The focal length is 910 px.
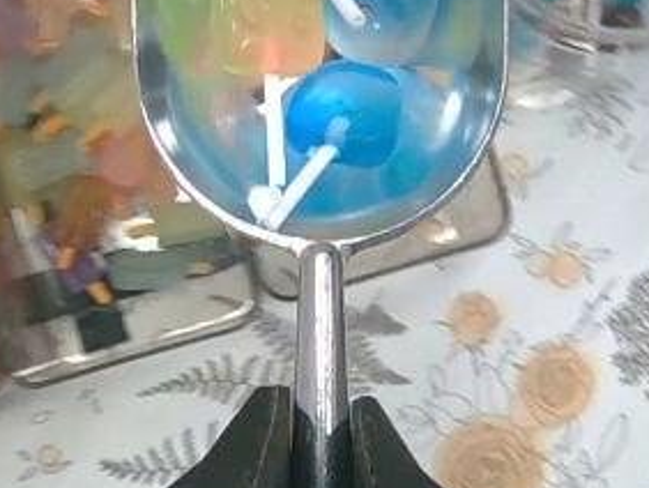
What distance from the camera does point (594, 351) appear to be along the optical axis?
332 mm

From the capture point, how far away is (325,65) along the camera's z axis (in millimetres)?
147

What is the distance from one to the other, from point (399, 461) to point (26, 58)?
0.251 metres

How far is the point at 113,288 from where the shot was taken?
0.323m

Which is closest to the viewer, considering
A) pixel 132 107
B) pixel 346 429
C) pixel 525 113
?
pixel 346 429

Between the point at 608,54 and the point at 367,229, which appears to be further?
the point at 608,54

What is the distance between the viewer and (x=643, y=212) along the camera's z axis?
336 mm

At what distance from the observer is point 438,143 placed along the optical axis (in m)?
0.145

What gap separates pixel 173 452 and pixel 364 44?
21.4 centimetres

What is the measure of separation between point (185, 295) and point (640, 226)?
170 mm

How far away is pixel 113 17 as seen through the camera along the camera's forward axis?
31.6 centimetres

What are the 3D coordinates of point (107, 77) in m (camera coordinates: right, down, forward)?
(-0.075, -0.057, 0.315)

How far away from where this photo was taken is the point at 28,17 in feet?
1.030

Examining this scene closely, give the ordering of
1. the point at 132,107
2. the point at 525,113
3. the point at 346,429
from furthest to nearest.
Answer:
the point at 525,113 > the point at 132,107 > the point at 346,429

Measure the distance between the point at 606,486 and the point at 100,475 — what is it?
18.6 centimetres

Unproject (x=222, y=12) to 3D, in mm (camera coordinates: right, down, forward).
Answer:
(-16, -37, 147)

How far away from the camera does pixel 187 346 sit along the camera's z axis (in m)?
0.324

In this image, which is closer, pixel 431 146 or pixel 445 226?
pixel 431 146

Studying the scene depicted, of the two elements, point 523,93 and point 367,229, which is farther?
point 523,93

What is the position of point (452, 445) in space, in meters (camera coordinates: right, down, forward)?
(0.047, 0.074, 0.327)

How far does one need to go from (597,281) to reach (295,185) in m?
0.218

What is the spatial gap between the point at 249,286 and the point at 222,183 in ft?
0.600

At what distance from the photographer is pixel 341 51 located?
14.7 cm
